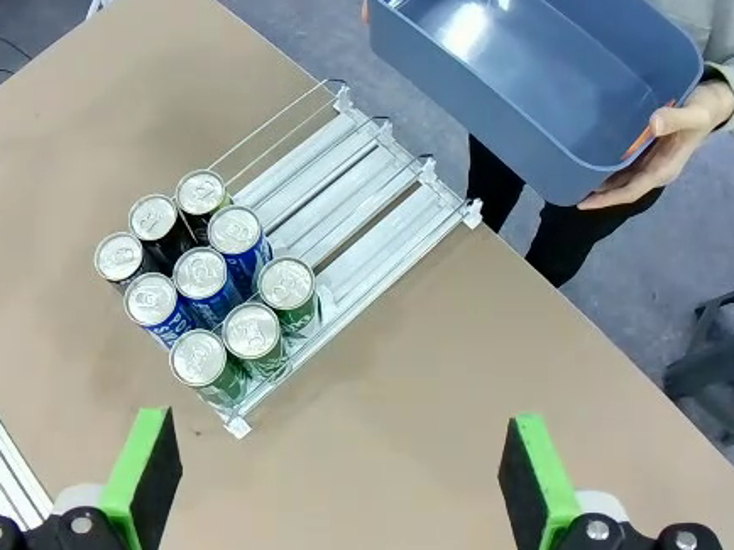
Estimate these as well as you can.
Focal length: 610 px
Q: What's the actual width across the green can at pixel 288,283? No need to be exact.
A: 47 mm
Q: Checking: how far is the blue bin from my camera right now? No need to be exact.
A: 563 mm
